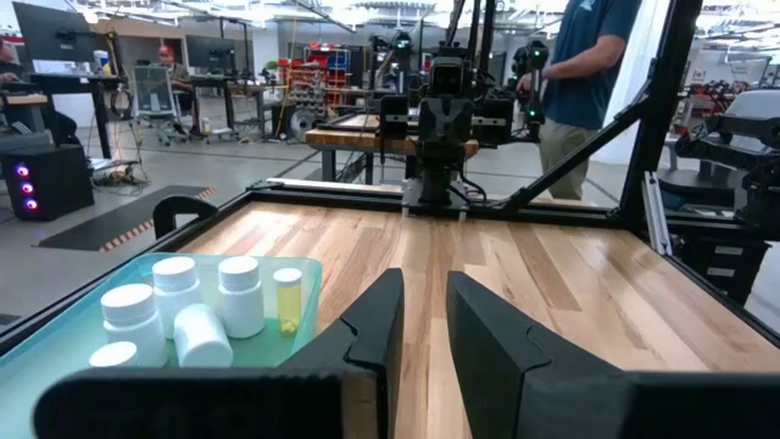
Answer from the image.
How far should the jaws open to grab the pill bottle at column 239, row 310? Answer: 4 centimetres.
Compute the real length of the pill bottle at column 239, row 310. Answer: 8 centimetres.
i need the depth for the white cap at column 174, row 272 Answer: 36 centimetres.
What's the distance from my viewpoint to the pill bottle at column 239, row 310? Answer: 37 centimetres.
How far apart are the white cap at column 174, row 272 and the pill bottle at column 239, row 310 in real space, point to point? Answer: 7 centimetres.
